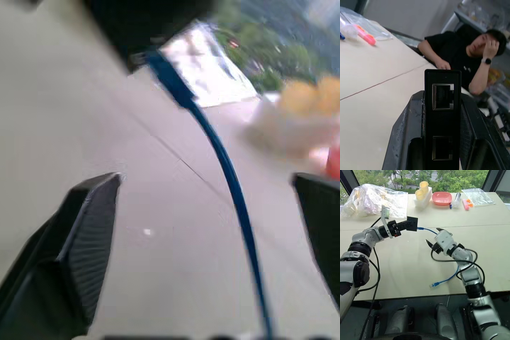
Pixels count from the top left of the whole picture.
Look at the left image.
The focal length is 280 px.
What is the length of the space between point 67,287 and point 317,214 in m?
0.072

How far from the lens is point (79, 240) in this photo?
0.065m

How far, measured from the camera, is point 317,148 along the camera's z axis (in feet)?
1.513

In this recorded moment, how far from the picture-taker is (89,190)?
75 mm

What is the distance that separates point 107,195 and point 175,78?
0.165 feet

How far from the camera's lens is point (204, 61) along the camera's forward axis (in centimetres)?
55.9

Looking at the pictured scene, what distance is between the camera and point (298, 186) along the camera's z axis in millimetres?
98

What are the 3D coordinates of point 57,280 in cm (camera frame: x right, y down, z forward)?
(-2.5, 2.4, 6.1)

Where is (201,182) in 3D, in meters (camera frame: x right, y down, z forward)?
(0.032, 0.013, 0.283)

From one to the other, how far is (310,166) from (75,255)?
0.426 metres

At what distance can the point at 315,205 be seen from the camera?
0.280ft

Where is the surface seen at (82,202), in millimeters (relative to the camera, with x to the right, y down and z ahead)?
(-22, 8, 71)

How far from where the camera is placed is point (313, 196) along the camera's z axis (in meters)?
0.087

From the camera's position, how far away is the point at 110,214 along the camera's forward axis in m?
0.086

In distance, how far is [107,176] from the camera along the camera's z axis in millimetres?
90
